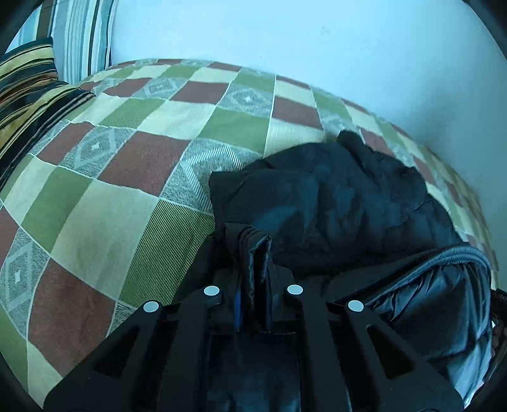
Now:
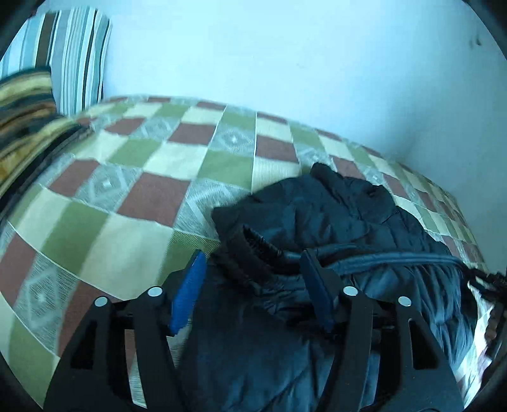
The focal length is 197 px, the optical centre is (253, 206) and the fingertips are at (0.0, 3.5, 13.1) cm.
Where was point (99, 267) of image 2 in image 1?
[73, 242]
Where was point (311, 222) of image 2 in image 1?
[339, 199]
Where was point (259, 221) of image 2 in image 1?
[268, 193]
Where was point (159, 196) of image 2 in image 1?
[150, 159]
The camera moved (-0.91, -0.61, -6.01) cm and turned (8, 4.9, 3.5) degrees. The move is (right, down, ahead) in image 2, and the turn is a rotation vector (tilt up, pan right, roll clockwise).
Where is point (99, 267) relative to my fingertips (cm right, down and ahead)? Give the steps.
In image 1: (73, 242)
Lens distortion: too large to triangulate
Estimated depth ~ 16.6 cm
Right of the camera ~ -17.6 cm
Down from the camera ~ 7.0 cm
From the fingertips = (right, down, depth) - fingertips = (-17.6, 7.0, 16.6) - (0.0, 3.5, 13.1) = (-17.6, 3.5, 3.5) cm
Between the fingers? no
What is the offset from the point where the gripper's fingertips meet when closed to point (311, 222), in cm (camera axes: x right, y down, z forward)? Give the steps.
In image 1: (339, 199)
Lens distortion: small
Corrected for the turn = (339, 199) rotated by (-8, -4.9, -3.5) degrees = (320, 222)
Parallax in x = 320 - 311 = 9 px, too small to triangulate
Estimated depth ~ 25.8 cm
Right of the camera ~ 7.9 cm
Down from the camera ~ 2.3 cm
From the fingertips = (right, down, depth) - fingertips = (7.9, 2.3, 25.8) - (0.0, 3.5, 13.1) = (7.9, -1.2, 12.7) cm
Between the fingers? no
